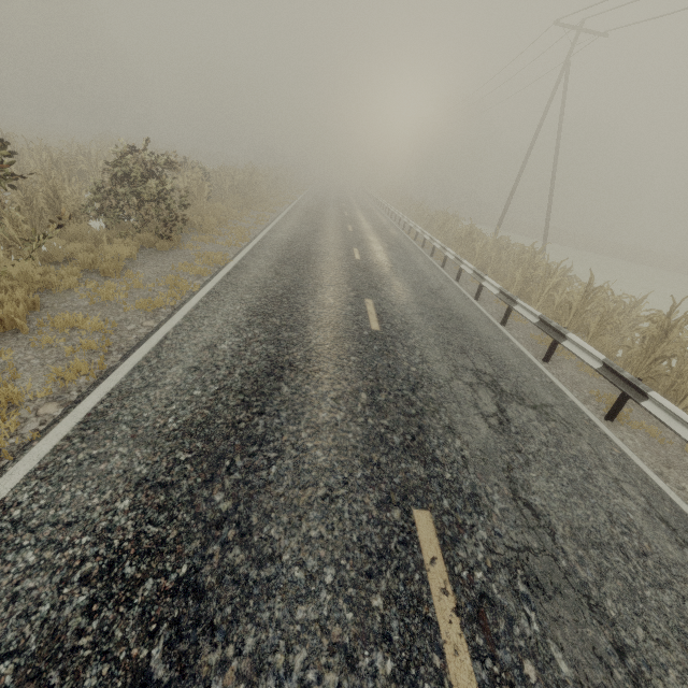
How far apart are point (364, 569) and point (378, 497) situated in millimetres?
716

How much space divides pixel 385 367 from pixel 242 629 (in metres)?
3.96

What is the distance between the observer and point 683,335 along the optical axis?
22.4ft

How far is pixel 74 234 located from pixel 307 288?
247 inches

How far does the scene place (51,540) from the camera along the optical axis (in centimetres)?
254

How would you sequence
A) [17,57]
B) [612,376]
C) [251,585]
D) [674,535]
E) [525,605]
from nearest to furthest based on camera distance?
[251,585] < [525,605] < [674,535] < [612,376] < [17,57]

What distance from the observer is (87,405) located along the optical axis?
12.6ft

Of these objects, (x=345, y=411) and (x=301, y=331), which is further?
(x=301, y=331)

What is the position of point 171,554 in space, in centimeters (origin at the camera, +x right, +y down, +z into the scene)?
(-130, 158, 258)

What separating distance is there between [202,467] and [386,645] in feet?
6.91

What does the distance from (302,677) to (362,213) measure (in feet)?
86.4

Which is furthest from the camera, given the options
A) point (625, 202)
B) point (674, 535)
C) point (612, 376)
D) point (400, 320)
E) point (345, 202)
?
point (625, 202)

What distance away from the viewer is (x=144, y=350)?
4.95m

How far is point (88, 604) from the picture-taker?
2236 mm

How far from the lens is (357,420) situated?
170 inches

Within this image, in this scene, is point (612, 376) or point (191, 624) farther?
point (612, 376)

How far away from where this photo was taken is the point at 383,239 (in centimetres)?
1716

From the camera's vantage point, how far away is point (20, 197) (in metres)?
8.02

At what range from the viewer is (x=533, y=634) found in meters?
2.55

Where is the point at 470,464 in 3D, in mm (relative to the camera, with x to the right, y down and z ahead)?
(1477, 1414, 4023)

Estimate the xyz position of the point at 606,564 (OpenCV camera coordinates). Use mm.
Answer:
(2468, 2075, 3230)

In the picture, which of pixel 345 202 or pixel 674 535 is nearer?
pixel 674 535

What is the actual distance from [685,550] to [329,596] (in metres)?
3.89
